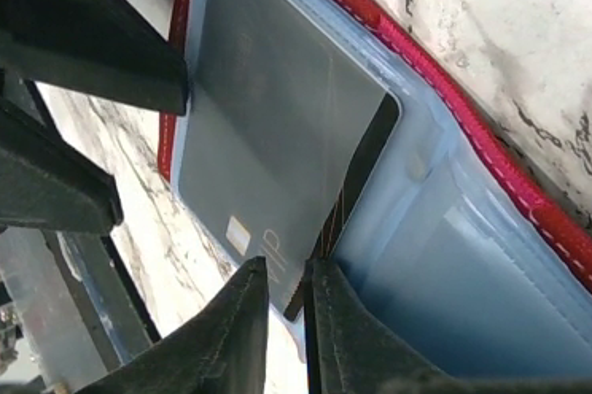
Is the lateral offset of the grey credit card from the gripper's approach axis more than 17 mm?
Yes.
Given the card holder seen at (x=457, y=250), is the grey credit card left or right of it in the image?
Left.
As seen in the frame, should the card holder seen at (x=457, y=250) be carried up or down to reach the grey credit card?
Up.
